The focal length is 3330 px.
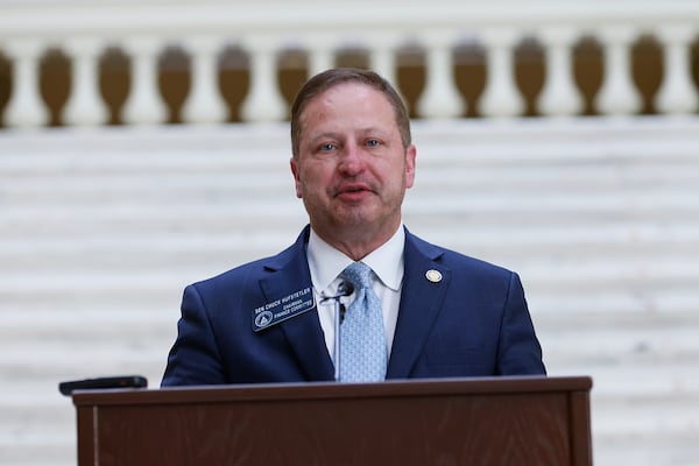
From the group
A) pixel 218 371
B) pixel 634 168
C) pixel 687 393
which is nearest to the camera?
pixel 218 371

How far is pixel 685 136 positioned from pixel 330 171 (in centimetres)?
823

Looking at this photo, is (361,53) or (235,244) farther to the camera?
(361,53)

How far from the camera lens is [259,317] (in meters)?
6.36

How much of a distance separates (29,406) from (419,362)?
5.41 metres

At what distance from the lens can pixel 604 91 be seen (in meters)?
16.0

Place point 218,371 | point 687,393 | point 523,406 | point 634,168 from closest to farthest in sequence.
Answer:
point 523,406 < point 218,371 < point 687,393 < point 634,168

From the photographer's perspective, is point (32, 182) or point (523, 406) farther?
point (32, 182)

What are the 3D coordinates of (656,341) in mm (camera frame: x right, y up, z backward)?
(1077, -382, -11695)

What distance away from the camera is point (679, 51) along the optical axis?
632 inches

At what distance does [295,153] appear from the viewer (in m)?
6.65

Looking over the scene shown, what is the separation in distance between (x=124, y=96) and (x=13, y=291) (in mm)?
6981

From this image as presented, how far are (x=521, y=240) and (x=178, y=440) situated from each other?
7.75 meters

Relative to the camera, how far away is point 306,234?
269 inches

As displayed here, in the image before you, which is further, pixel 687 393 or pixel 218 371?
pixel 687 393

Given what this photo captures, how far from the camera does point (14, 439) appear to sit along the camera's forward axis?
11094mm

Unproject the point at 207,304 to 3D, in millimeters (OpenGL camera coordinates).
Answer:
(-274, -139, -6449)

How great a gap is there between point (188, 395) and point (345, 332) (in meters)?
1.08

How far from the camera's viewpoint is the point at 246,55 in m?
16.6

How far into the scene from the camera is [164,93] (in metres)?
19.5

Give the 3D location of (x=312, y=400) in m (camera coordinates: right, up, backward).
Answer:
(-0.06, -0.26, -5.11)

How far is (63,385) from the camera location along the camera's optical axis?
5.69 meters

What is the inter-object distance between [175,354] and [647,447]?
4828 mm
